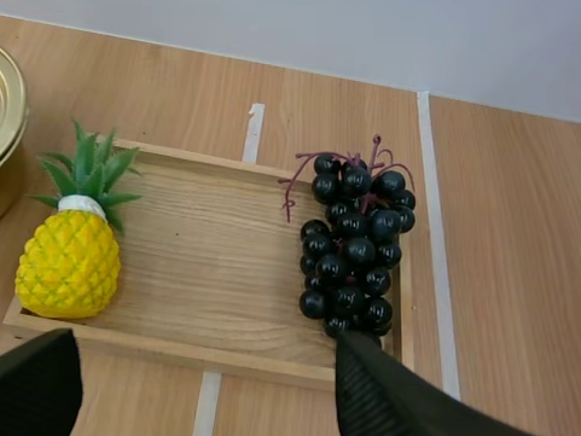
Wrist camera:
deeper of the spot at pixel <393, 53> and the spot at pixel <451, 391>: the spot at pixel <393, 53>
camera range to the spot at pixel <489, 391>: 335 mm
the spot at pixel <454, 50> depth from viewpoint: 447 mm
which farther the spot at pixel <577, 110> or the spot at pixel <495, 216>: the spot at pixel <577, 110>
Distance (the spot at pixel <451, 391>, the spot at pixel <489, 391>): 29 mm
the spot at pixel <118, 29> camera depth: 453 mm
